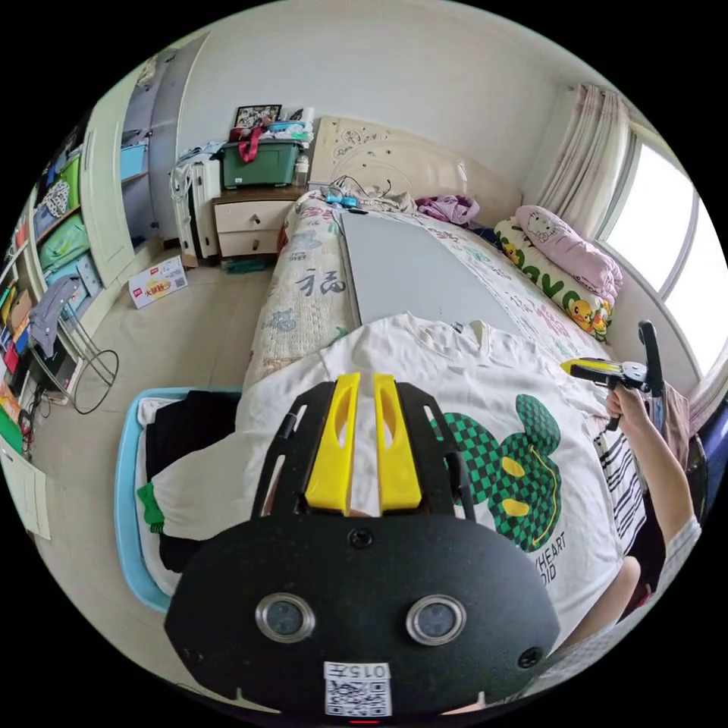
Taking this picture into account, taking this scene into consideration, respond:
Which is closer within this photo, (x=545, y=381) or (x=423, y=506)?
(x=423, y=506)

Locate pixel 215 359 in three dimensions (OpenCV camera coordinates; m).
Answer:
(-0.767, -0.056, 0.919)

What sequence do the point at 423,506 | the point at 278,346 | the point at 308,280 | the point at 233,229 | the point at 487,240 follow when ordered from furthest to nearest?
the point at 487,240, the point at 233,229, the point at 308,280, the point at 278,346, the point at 423,506

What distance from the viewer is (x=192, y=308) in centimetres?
108.7

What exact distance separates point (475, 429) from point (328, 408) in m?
0.293

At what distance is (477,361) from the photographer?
408mm

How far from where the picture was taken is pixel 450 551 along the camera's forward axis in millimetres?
40

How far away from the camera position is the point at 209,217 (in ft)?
3.463

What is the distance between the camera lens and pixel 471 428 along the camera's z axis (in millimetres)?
304

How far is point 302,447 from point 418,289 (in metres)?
0.560

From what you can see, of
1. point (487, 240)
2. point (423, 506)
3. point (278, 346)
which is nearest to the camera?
point (423, 506)

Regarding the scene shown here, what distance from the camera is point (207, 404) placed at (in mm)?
438

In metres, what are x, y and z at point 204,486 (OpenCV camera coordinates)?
(-0.273, 0.195, 0.262)

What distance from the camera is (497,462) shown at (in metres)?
0.273

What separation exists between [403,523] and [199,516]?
402 millimetres

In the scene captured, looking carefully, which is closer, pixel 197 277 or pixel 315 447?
pixel 315 447

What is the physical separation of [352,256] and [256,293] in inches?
38.52

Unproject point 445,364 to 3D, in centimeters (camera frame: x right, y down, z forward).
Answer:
(14.6, -1.1, 38.0)

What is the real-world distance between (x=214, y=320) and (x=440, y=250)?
1.294 metres

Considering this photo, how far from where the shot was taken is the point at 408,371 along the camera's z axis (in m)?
0.349

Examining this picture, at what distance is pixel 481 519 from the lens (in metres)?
0.215

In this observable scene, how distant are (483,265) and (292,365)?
3.644 feet

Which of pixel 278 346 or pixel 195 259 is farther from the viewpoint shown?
pixel 195 259
